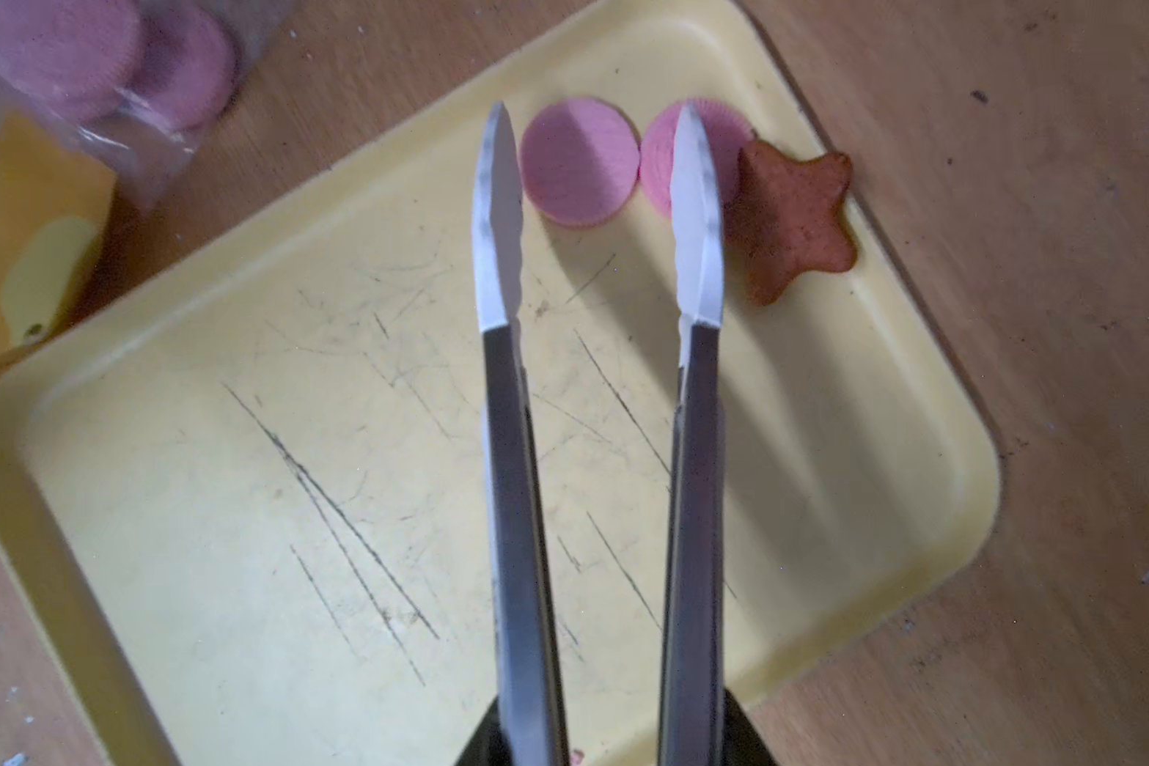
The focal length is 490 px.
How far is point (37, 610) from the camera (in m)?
0.168
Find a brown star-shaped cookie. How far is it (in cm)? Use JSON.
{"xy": [784, 224], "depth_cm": 16.6}
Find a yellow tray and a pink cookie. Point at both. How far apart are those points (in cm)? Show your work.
Yellow tray: at (227, 456), depth ≈ 17.8 cm
Pink cookie: at (579, 157), depth ≈ 17.9 cm
Gap across the image ≈ 16.3 cm
Depth gap = 17.9 - 17.8 = 0.1 cm
Distance = √(gap across the image² + depth gap²) = √(16.3² + 0.1²) = 16.3 cm
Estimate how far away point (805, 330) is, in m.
0.178
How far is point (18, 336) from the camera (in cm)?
15.2
